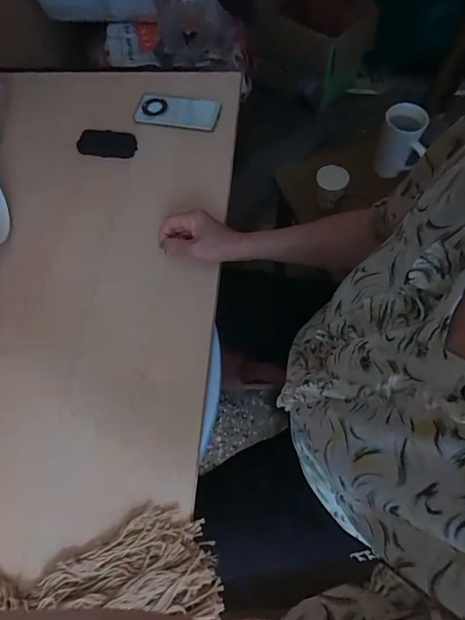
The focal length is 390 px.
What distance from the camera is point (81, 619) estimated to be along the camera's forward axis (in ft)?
0.87

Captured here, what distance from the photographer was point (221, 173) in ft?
2.87

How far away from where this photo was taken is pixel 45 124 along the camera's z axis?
0.72 m

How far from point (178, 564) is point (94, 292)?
13.62 inches

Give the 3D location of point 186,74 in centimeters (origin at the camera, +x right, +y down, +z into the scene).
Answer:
(-10.3, -52.3, 86.7)

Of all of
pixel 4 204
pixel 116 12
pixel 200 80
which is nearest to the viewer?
pixel 4 204

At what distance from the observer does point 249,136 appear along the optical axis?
1.76 metres

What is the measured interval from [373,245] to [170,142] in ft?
1.57

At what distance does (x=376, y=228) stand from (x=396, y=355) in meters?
0.28

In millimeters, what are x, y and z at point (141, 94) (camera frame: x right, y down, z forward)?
(-191, -452, 818)

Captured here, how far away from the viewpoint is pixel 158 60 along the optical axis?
1170 mm

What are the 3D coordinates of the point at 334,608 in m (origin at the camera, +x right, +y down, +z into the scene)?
(0.067, 0.195, 0.256)

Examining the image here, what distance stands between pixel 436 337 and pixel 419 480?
0.301 feet

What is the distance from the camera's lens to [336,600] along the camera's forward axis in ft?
0.86

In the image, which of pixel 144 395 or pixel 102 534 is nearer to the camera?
pixel 102 534

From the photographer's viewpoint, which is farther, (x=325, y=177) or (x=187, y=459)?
(x=325, y=177)

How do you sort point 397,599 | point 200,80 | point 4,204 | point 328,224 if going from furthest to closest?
point 200,80
point 4,204
point 328,224
point 397,599

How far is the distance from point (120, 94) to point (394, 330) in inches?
30.58

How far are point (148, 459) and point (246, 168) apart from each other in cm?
158.2

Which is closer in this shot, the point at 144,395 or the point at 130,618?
the point at 130,618

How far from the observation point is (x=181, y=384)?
22.01 inches

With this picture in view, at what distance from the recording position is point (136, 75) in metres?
0.86

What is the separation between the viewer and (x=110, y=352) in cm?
54.6
